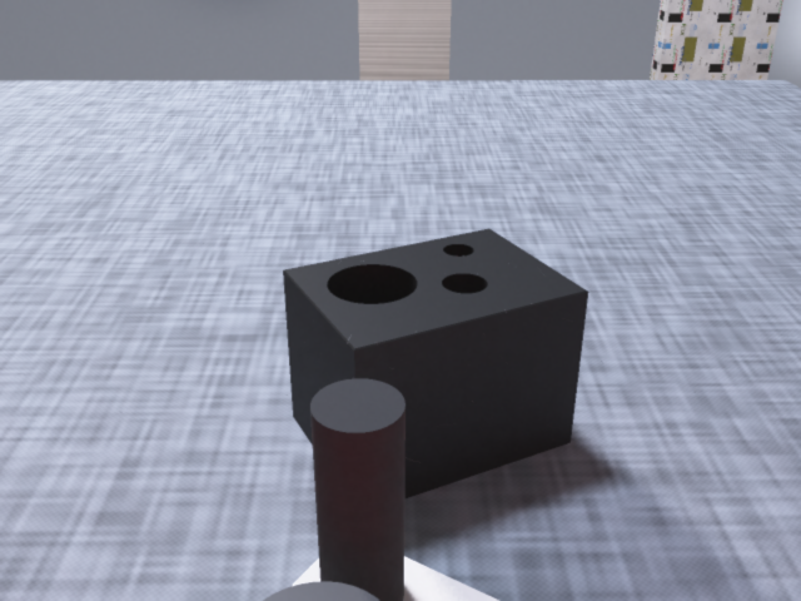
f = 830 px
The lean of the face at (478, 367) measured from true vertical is 0°.
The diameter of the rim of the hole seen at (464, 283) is 0.7 inches.
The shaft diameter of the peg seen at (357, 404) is 0.9 inches.
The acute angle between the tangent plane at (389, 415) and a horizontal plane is 1°.
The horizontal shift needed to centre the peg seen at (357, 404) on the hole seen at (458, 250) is 5.2 inches.
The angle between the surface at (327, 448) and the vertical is 0°.
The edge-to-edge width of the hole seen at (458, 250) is 0.5 inches.
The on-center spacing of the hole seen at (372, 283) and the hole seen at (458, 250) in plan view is 1.8 inches.
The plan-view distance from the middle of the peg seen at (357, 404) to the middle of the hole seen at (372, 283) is 3.8 inches.
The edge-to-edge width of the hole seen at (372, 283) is 1.3 inches.
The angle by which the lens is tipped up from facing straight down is 63°.
